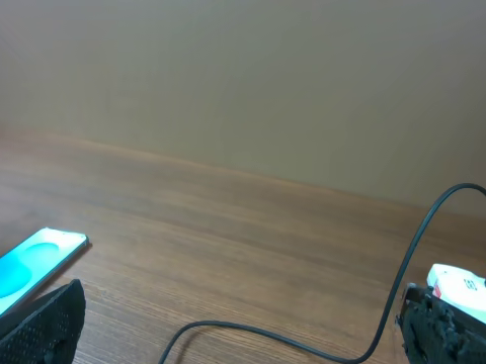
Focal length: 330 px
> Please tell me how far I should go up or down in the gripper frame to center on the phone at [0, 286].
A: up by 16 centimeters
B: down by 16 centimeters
B
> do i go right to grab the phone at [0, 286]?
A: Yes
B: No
B
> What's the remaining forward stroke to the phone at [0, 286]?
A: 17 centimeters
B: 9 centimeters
A
